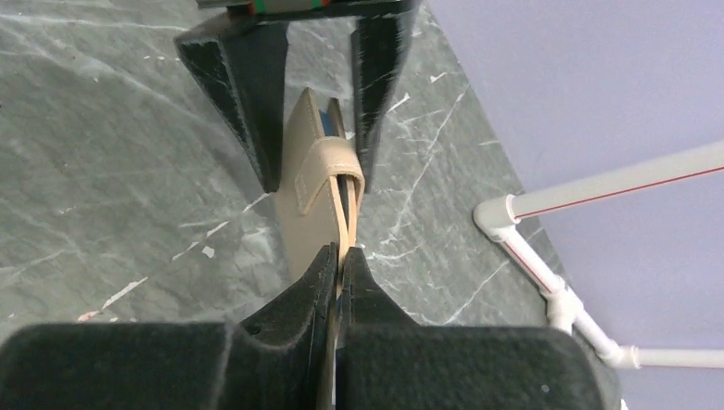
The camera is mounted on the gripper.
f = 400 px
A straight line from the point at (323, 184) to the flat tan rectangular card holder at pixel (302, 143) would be 3.6 cm long.
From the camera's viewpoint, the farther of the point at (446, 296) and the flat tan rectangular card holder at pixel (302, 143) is the point at (446, 296).
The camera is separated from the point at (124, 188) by 21.6 cm.
